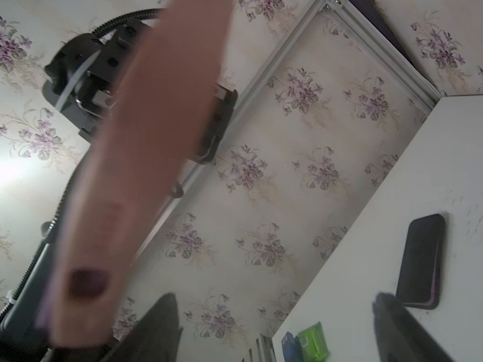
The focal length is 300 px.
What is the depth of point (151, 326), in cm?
7.7
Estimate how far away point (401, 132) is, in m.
0.809
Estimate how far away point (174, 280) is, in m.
0.735
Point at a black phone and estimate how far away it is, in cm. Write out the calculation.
Location: (419, 281)
Edge pixels: (415, 307), (430, 215)
Apparent size = sqrt((430 - 415)^2 + (307 - 215)^2) = 93 px
Physical size ≈ 14.8 cm
Distance from the camera = focal length * physical size / apparent size = 300 * 14.8 / 93 = 47.7 cm
